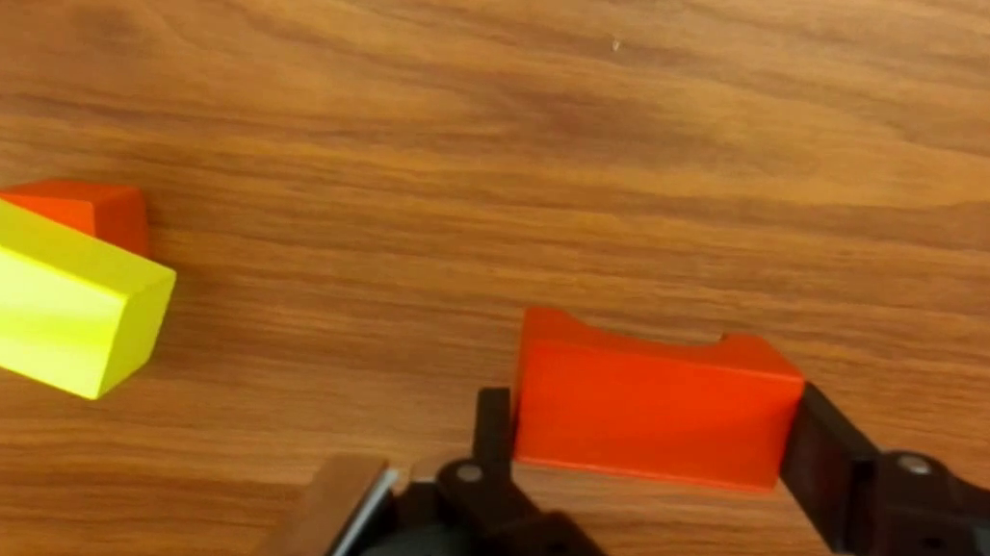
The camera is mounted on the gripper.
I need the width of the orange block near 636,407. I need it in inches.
1.2 in
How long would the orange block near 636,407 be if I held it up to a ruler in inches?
2.3 in
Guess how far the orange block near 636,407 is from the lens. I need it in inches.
5.9 in
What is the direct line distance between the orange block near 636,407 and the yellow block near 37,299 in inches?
5.4 in
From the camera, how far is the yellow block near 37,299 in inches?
6.3 in
